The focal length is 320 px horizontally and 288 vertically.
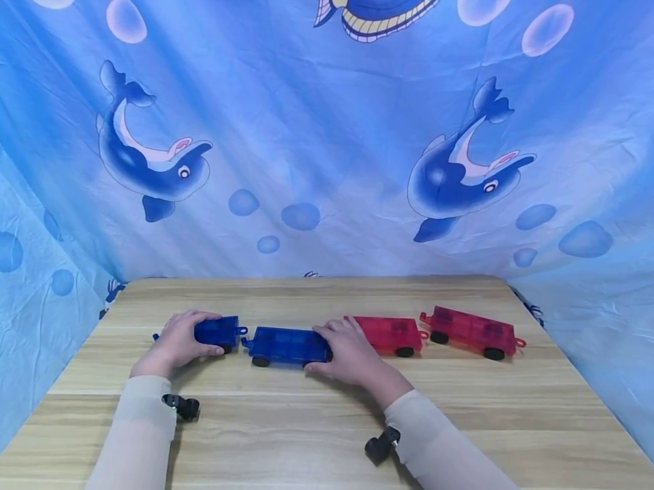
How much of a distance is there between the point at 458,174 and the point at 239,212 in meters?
0.46

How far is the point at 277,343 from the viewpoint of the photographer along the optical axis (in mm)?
625

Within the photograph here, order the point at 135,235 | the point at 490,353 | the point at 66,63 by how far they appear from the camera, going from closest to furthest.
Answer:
1. the point at 66,63
2. the point at 490,353
3. the point at 135,235

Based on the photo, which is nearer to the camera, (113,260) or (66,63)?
(66,63)

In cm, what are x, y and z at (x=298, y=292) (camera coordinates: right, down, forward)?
(-7.5, 13.8, 82.0)

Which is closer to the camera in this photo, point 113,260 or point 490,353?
point 490,353

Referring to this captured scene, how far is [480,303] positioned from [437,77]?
561 millimetres

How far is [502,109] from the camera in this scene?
54.2 cm

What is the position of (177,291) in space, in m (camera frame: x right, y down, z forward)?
(-0.398, 0.137, 0.806)

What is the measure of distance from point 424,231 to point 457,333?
0.797 ft

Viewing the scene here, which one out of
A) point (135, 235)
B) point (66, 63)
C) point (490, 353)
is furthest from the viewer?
point (135, 235)

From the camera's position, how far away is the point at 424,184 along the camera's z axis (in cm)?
62.6

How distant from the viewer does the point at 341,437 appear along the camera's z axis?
1.733 feet

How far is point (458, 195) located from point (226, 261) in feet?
1.87

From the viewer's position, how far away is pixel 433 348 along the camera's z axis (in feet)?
2.19

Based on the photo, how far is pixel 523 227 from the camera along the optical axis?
2.359 ft

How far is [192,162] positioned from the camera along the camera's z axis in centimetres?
61.9

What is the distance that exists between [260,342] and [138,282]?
0.45 m

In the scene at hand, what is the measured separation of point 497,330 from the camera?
0.68 metres

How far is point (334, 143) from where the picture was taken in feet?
1.89

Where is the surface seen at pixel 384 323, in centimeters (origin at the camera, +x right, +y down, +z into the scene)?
(12.2, 18.8, 69.6)

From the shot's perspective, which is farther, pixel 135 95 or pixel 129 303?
pixel 129 303

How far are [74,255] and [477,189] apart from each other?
2.807 feet
